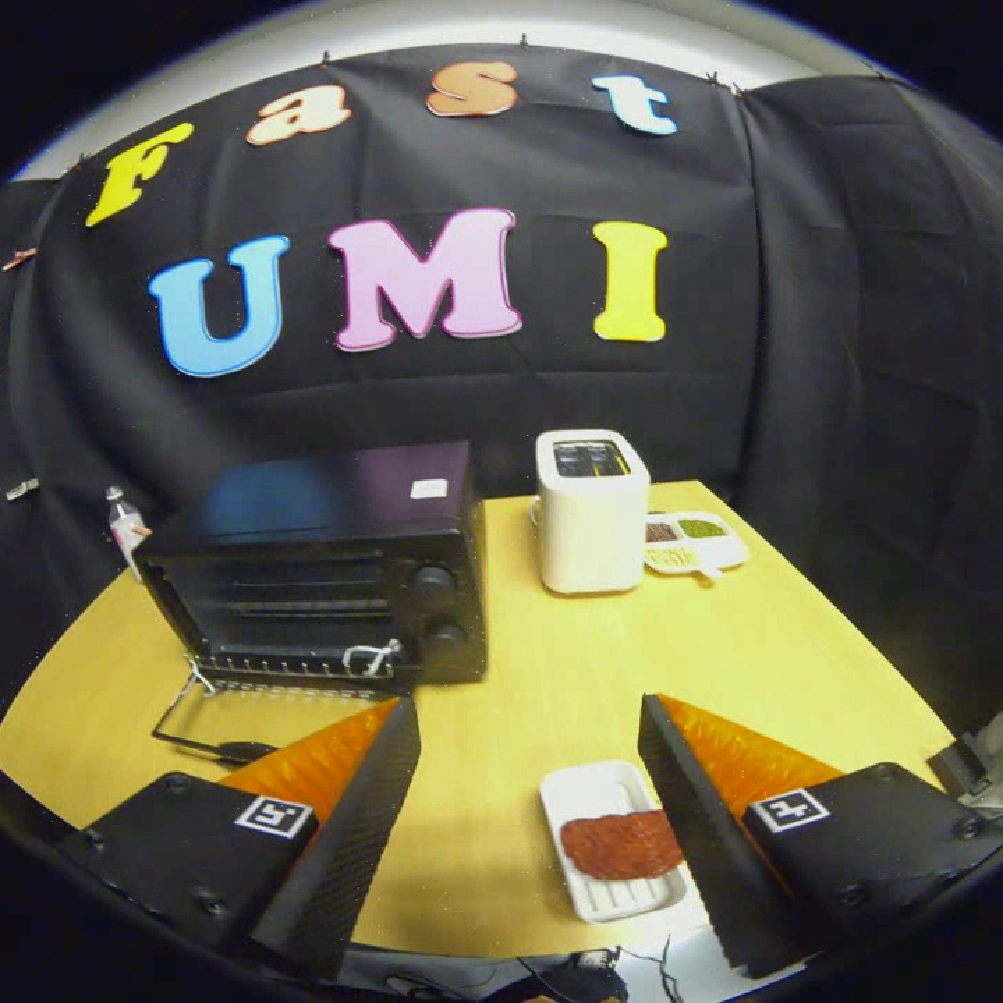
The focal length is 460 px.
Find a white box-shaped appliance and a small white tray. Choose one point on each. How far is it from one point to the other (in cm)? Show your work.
White box-shaped appliance: pixel (587, 461), depth ≈ 53.4 cm
Small white tray: pixel (587, 791), depth ≈ 26.4 cm
Difference in the image plane ≈ 30.0 cm
Depth difference = 53.4 - 26.4 = 27.0 cm
Distance = √(difference in the image plane² + depth difference²) = √(30.0² + 27.0²) = 40.4 cm
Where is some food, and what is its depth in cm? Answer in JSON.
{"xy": [624, 847], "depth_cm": 20.3}
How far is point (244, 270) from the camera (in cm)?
62.7
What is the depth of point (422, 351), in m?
0.784
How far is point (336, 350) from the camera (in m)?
0.750
